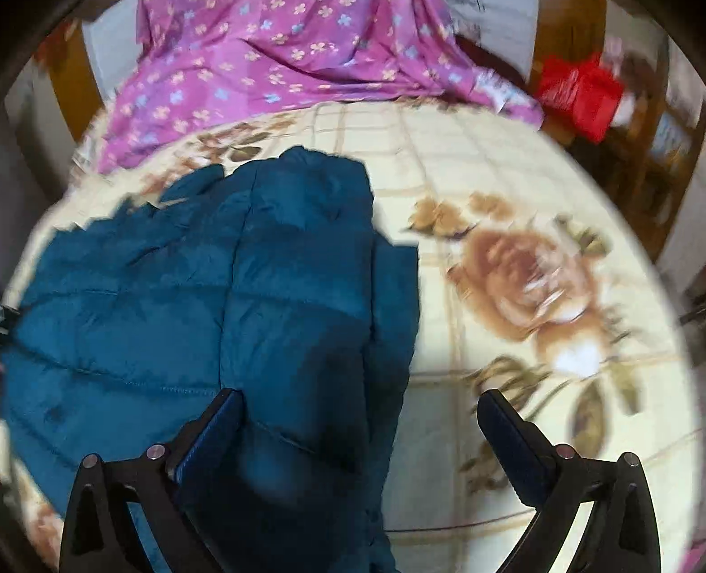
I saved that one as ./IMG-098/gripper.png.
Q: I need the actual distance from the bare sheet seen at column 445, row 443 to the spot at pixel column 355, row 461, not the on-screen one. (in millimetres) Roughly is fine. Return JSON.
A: {"estimate_mm": 75}
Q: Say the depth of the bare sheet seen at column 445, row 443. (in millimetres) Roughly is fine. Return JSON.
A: {"estimate_mm": 139}
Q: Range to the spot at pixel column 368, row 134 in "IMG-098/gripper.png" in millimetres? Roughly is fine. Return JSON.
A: {"estimate_mm": 385}
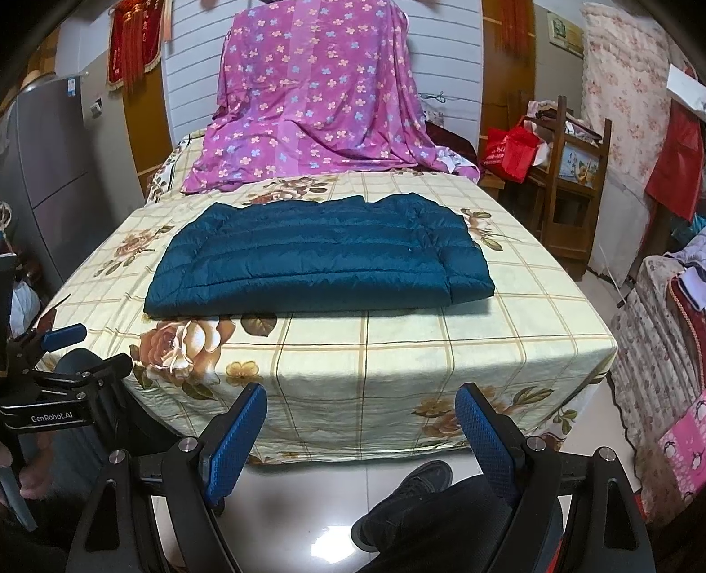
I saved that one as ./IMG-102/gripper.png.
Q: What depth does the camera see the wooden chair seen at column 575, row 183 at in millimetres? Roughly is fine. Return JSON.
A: {"estimate_mm": 948}
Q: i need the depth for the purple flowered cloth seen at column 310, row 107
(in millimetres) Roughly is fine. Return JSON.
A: {"estimate_mm": 1136}
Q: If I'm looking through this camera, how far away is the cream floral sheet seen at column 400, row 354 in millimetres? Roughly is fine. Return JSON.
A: {"estimate_mm": 338}
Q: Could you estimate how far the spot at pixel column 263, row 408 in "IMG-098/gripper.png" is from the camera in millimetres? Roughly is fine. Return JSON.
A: {"estimate_mm": 105}
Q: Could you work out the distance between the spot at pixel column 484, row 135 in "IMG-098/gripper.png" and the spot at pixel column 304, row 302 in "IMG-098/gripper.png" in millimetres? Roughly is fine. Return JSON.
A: {"estimate_mm": 453}
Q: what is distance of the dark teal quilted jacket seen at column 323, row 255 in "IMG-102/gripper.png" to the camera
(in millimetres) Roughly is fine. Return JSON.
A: {"estimate_mm": 369}
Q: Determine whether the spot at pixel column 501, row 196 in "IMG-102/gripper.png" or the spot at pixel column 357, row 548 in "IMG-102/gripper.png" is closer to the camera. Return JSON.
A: {"estimate": "spot at pixel column 357, row 548 in \"IMG-102/gripper.png\""}
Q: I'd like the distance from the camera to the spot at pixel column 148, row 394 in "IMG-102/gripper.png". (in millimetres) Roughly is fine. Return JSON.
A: {"estimate_mm": 360}
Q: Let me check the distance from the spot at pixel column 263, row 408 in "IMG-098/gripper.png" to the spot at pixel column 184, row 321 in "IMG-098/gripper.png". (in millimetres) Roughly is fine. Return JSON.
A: {"estimate_mm": 68}
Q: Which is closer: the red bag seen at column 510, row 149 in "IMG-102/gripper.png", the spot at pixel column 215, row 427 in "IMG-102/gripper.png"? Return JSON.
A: {"estimate": "spot at pixel column 215, row 427 in \"IMG-102/gripper.png\""}
